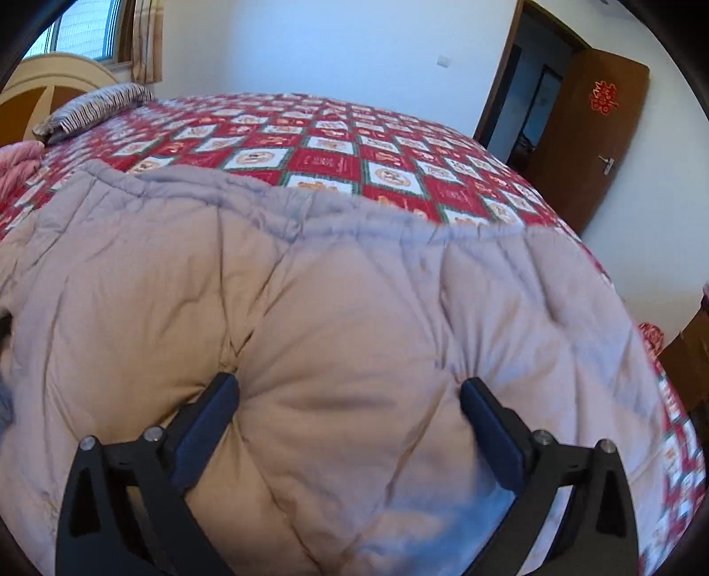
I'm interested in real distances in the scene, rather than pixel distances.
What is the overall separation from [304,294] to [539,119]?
15.216ft

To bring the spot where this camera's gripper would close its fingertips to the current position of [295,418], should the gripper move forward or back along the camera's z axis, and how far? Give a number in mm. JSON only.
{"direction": "back", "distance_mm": 39}

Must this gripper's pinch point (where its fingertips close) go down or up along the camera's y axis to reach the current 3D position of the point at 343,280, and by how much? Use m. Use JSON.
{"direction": "up", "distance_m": 0.047}

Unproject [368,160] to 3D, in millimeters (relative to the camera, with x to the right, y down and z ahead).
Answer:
(35, -220, 380)

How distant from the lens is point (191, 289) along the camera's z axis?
115 mm

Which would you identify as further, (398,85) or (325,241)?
(398,85)

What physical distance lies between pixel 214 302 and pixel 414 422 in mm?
101

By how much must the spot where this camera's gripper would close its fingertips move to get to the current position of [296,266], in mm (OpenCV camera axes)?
(-27, -55, 10)

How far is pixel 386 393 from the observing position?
0.314ft

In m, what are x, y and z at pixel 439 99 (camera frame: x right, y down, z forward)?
(0.710, -1.540, 1.553)

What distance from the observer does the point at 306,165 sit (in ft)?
1.059

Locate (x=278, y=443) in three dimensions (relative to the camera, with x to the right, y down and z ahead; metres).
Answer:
(-0.024, 0.050, 0.085)

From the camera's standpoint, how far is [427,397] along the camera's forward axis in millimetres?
99

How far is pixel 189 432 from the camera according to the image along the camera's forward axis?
6.6cm

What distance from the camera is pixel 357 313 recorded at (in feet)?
0.386

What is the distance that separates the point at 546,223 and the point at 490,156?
0.466m

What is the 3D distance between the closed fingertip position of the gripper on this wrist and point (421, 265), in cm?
7.6

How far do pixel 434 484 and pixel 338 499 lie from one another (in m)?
0.033

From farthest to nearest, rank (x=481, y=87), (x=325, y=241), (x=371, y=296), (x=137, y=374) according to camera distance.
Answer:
1. (x=481, y=87)
2. (x=325, y=241)
3. (x=371, y=296)
4. (x=137, y=374)

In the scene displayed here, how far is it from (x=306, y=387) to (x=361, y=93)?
83.50 inches

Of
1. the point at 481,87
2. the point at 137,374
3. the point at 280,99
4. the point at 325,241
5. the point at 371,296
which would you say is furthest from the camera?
the point at 481,87

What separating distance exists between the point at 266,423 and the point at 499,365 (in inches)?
4.22

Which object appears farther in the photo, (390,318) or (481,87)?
(481,87)

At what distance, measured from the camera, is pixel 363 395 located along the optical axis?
0.310 feet

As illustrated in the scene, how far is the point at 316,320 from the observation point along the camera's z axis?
0.114m

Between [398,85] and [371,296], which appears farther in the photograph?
[398,85]

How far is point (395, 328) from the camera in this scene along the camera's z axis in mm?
116
